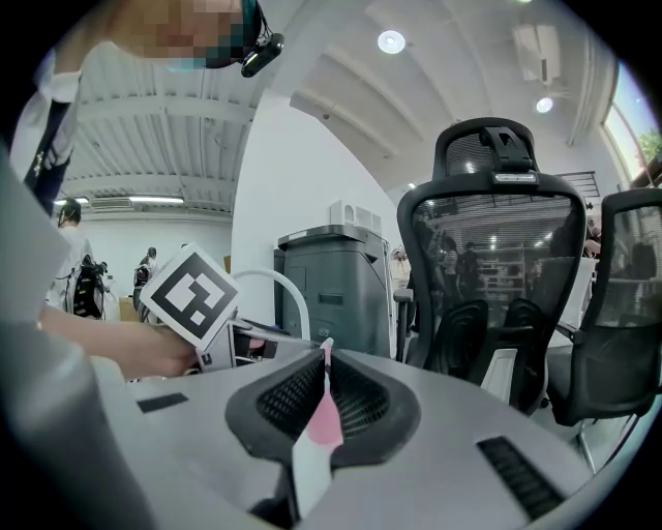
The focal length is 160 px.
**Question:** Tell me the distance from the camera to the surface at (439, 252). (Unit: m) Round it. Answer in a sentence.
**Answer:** The surface at (439, 252) lies at roughly 0.32 m from the camera.

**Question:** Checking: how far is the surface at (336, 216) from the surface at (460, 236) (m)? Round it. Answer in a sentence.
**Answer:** A string stretched from the surface at (336, 216) to the surface at (460, 236) would measure 1.97 m.

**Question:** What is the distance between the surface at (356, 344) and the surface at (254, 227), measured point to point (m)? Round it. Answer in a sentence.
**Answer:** The estimated distance from the surface at (254, 227) to the surface at (356, 344) is 0.81 m.

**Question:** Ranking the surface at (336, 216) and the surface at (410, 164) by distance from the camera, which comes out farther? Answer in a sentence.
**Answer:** From the camera's viewpoint, the farther of the surface at (336, 216) and the surface at (410, 164) is the surface at (410, 164).

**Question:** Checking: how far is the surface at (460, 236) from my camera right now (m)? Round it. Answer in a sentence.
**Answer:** Along the camera's viewing axis, the surface at (460, 236) is 0.28 m out.

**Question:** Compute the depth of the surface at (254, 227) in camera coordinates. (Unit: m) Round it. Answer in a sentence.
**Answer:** From the lens, the surface at (254, 227) is about 0.84 m away.

